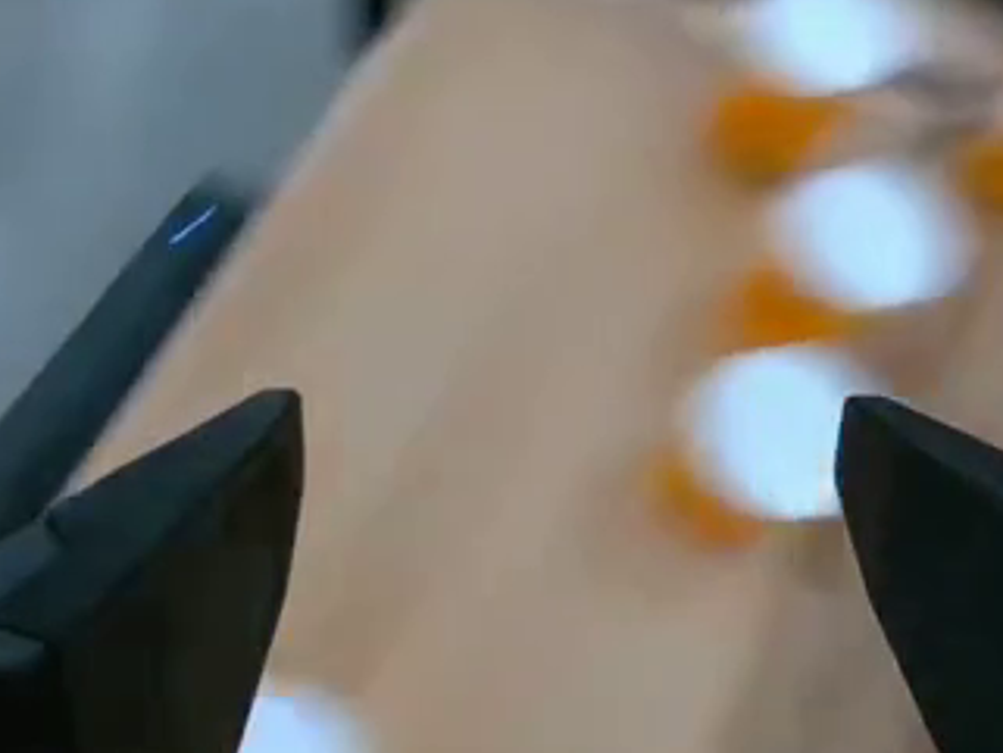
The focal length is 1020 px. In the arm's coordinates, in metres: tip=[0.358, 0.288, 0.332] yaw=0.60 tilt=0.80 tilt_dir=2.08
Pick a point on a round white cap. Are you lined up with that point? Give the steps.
Round white cap: pixel (829, 35)
Where the gripper would land if lowered vertically: (475, 635)
Error right in the image: about 0.097 m
Error up in the image: about 0.159 m
Image right, in the arm's axes = (cos(yaw), sin(yaw)) = (cos(0.60), sin(0.60)) = (0.825, 0.565)
Image up, in the arm's axes = (-sin(yaw), cos(yaw)) = (-0.565, 0.825)
Move = error right * image right + error up * image up = 0.097 * (0.825, 0.565) + 0.159 * (-0.565, 0.825) = (-0.010, 0.186) m
New position = tip + move = (0.358, 0.288) + (-0.010, 0.186) = (0.348, 0.474) m
Distance to move = sqrt((-0.010)^2 + 0.186^2) = 0.186 m
Lined up (within 0.02 m)? 0.186 >= 0.02, so no
